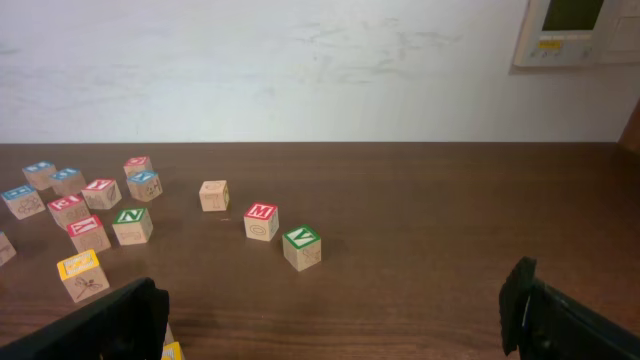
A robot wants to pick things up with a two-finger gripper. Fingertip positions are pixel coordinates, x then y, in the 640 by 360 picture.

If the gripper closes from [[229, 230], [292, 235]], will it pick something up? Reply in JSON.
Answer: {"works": true}

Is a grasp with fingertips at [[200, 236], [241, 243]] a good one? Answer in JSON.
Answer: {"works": false, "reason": "misses"}

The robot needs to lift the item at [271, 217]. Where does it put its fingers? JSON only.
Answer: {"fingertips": [[243, 224], [284, 231]]}

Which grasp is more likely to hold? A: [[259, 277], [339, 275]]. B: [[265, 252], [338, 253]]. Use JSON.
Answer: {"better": "B", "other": "slips"}

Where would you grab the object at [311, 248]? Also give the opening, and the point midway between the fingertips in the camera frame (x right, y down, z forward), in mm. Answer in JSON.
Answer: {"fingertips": [[281, 265], [322, 244]], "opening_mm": 53, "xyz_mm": [-16, 81, 347]}

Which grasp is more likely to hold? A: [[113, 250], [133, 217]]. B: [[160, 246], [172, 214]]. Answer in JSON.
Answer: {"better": "A", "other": "misses"}

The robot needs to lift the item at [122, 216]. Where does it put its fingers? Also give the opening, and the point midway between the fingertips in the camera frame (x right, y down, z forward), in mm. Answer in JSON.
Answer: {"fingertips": [[127, 247], [160, 219]], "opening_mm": 54, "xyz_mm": [-203, 64, 381]}

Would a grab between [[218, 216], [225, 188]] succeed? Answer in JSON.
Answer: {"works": true}

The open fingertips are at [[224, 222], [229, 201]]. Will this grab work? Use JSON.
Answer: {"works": false, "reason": "finger_hits_object"}

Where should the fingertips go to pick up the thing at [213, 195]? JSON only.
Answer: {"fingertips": [[189, 199], [247, 197]]}

